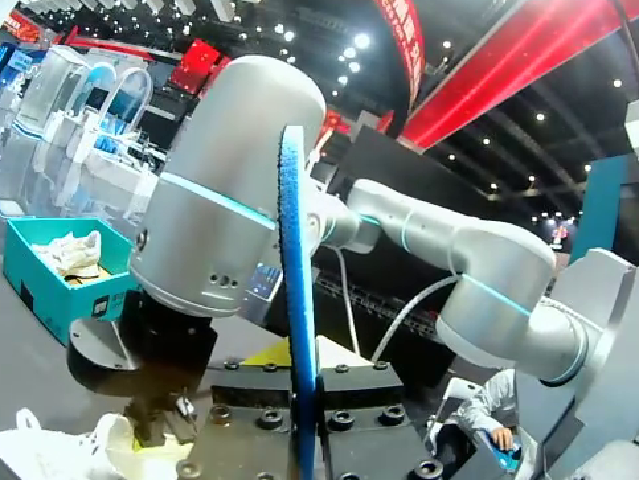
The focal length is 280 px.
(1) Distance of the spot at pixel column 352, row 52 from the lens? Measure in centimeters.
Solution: Around 424.7 centimeters.
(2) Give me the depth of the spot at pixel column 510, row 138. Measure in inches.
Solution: Around 169.8 inches.
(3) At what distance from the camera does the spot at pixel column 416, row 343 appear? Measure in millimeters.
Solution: Around 2416 millimeters.
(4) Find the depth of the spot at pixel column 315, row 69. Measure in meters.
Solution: Around 5.218 meters.
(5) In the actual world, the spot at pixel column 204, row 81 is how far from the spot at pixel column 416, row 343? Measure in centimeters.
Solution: Around 627.2 centimeters.
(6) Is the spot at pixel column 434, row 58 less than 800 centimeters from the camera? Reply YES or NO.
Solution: YES.
